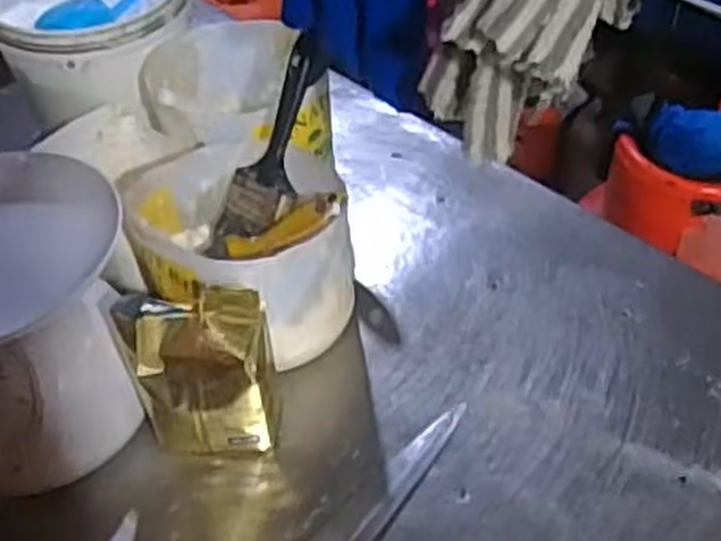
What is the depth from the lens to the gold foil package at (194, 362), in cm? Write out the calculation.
Opposite edges: (121, 351), (269, 351)
Actual size across the view ≈ 11.7 cm
Size in pixels = 269 - 121 = 148 px
Focal length ≈ 900 px
Distance from the camera = focal length × actual size / size in pixels = 900 × 11.7 / 148 = 71.1 cm
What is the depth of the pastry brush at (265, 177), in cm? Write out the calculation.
Opposite edges: (317, 43), (218, 258)
Actual size across the view ≈ 20.5 cm
Size in pixels = √((317 - 218)² + (258 - 43)²) = 237 px
Distance from the camera = focal length × actual size / size in pixels = 900 × 20.5 / 237 = 77.8 cm
